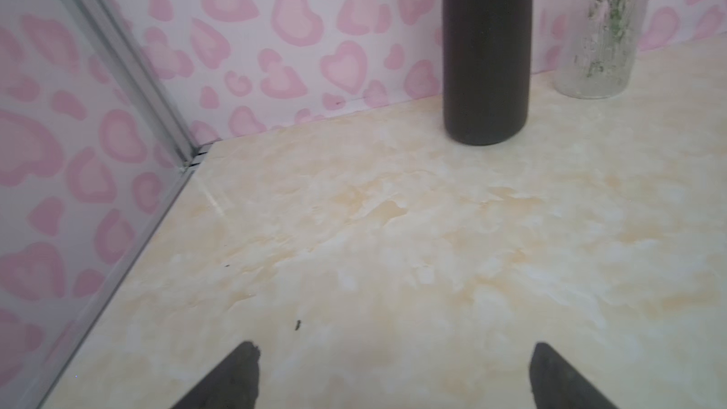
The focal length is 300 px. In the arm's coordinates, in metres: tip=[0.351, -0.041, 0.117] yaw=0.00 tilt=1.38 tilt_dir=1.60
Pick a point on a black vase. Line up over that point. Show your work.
Black vase: pixel (487, 32)
Going straight down, the gripper lands: below the image
Error right in the image ~ 0.099 m
Error up in the image ~ 0.265 m
Image right, in the arm's axes = (cos(yaw), sin(yaw)) = (cos(0.00), sin(0.00)) = (1.000, 0.000)
Image up, in the arm's axes = (-sin(yaw), cos(yaw)) = (0.000, 1.000)
Move = error right * image right + error up * image up = 0.099 * (1.000, 0.000) + 0.265 * (0.000, 1.000) = (0.099, 0.265) m
Target = tip + move = (0.351, -0.041) + (0.099, 0.265) = (0.450, 0.224) m
Distance to move = sqrt(0.099**2 + 0.265**2) = 0.283 m
Already lined up (within 0.02 m)? 0.283 >= 0.02, so no
